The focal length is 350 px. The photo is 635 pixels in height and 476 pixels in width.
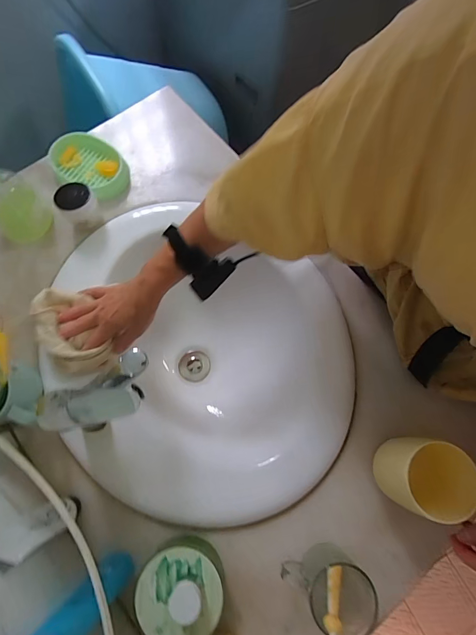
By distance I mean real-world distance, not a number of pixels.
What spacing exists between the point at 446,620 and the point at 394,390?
1.09 meters

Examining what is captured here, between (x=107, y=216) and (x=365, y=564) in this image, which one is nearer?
(x=365, y=564)

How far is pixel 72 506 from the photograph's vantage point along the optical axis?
45.3cm

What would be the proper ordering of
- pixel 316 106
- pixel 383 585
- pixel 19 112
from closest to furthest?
pixel 316 106 < pixel 383 585 < pixel 19 112

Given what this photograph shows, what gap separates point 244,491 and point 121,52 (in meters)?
1.36

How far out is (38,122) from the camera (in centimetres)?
118.3

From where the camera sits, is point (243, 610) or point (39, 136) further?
point (39, 136)

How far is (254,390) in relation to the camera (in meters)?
0.66

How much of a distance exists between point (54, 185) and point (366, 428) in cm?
63.7

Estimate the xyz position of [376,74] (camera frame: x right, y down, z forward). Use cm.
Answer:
(9.2, -16.1, 23.2)

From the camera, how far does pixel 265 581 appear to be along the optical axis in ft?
1.51

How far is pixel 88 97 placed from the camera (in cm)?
100.8

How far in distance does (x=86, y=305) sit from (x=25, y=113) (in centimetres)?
101.5

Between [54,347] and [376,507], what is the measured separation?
0.49 meters

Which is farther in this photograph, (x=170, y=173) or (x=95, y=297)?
(x=170, y=173)

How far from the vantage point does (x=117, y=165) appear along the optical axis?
611 mm

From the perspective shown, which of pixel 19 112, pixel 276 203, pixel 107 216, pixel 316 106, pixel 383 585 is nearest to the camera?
pixel 316 106

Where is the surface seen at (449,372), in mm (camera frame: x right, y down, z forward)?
(288, 76, 477)

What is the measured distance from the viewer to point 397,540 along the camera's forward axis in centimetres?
45.8

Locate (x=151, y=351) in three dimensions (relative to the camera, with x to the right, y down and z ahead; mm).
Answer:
(-163, 64, 657)

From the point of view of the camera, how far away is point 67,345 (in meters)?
0.48

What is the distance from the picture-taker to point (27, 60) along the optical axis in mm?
1035

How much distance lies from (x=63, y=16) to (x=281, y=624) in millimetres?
1479
